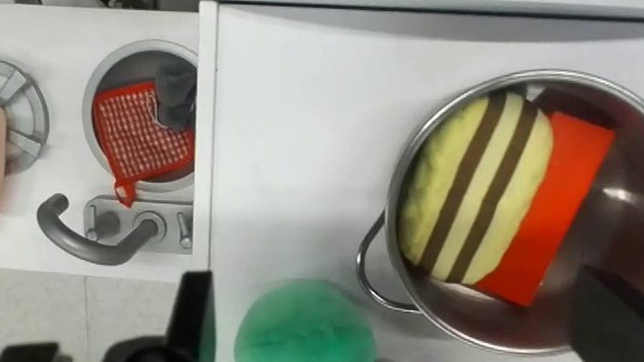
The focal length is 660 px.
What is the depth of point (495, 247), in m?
0.291
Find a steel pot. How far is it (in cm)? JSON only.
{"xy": [629, 236], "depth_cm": 30.8}
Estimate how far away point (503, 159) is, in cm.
27.9
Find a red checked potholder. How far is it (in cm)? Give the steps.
Position in the image: (147, 150)
Edge pixels: (128, 86), (158, 176)
Size in pixels = √((158 − 128)² + (176 − 86)²) = 95 px
Physical size ≈ 10.6 cm
Depth = focal length × physical size / size in pixels = 660 × 10.6 / 95 = 73.6 cm
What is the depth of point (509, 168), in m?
0.279
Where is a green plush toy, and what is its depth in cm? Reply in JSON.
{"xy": [303, 344], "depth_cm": 30.0}
